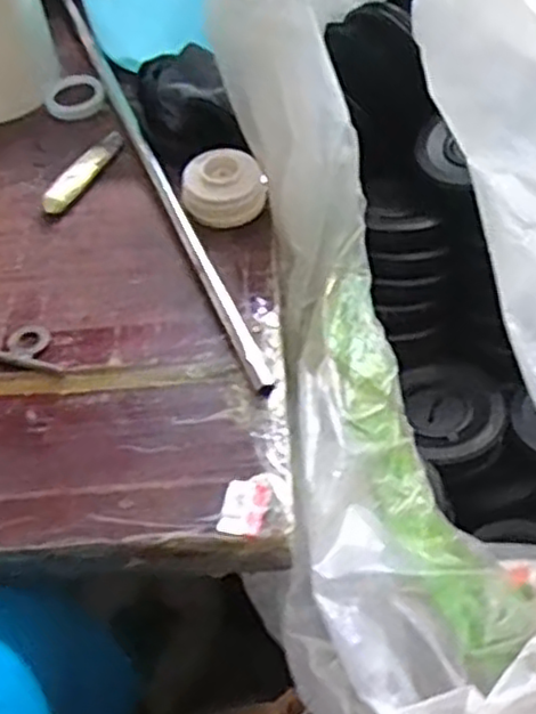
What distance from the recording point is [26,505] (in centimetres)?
49.0

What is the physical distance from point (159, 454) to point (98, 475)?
4.0 cm

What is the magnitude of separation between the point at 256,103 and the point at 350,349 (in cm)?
19.8

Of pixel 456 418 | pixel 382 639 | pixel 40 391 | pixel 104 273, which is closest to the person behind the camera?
pixel 382 639

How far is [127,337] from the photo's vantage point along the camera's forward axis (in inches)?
21.70

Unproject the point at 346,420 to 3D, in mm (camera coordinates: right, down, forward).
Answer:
(53, 43, 537)

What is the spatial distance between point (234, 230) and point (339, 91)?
0.130 metres

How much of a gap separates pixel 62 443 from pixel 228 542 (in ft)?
0.426

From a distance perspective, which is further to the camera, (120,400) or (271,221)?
(271,221)

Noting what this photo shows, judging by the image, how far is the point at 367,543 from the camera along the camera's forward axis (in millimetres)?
497

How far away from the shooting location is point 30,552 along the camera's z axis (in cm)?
48.6

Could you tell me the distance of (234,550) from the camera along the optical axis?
0.484 meters

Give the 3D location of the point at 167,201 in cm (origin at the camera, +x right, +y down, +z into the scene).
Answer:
(-8.1, -12.5, 61.9)

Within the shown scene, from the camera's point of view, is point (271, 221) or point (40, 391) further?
point (271, 221)

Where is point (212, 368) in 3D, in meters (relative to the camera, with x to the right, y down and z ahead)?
(-0.039, 0.008, 0.542)

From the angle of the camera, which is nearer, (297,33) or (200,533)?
(200,533)

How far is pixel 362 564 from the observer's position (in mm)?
482

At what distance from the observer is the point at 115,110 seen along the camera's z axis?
2.191 ft

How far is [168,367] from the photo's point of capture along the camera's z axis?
0.544 meters

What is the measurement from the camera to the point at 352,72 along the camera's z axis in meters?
0.758

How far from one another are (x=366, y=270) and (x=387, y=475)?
18.1 centimetres

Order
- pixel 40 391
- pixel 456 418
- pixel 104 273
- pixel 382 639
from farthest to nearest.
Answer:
pixel 456 418
pixel 104 273
pixel 40 391
pixel 382 639

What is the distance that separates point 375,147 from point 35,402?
1.360ft
